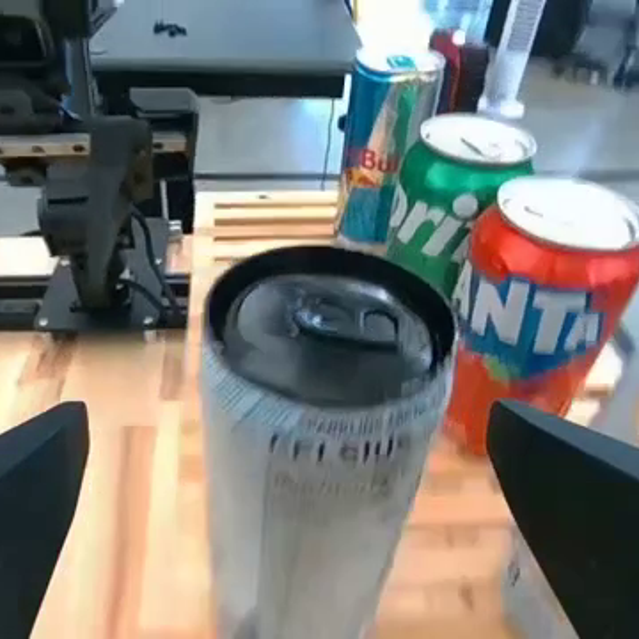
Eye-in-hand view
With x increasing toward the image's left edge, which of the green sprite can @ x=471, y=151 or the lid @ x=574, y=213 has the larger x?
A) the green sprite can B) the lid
A) the green sprite can
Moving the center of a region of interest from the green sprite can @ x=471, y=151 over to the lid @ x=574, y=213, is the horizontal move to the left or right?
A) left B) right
B) right
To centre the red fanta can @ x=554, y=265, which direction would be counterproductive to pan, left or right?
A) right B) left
B) left
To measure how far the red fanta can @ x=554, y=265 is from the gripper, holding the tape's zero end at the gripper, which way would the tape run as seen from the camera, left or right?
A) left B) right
B) right
